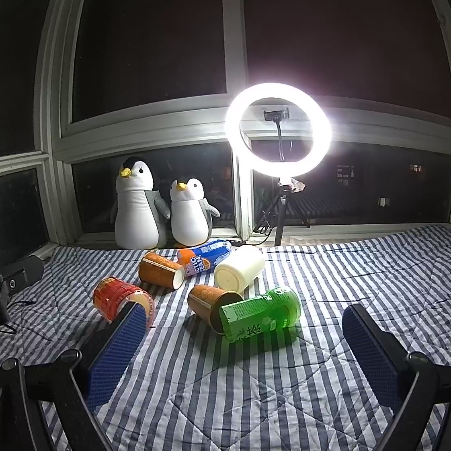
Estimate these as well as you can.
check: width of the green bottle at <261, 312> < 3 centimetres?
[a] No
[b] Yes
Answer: [a]
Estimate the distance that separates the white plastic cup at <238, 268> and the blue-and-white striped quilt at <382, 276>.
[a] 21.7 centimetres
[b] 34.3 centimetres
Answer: [b]
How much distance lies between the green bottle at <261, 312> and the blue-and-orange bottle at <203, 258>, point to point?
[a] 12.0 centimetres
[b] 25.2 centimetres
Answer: [b]
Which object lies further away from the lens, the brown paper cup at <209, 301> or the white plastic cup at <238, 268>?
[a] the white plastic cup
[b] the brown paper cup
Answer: [a]
